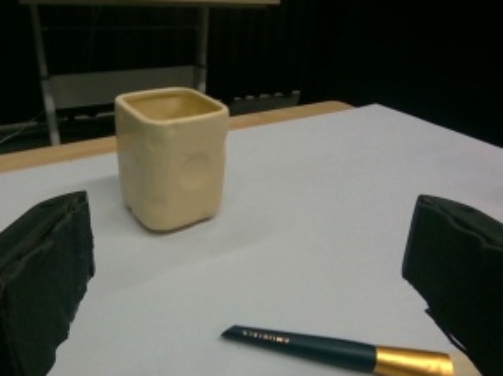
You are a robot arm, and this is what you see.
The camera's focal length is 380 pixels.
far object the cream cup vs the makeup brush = The cream cup
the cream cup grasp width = 3.8 in
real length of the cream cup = 5.5 in
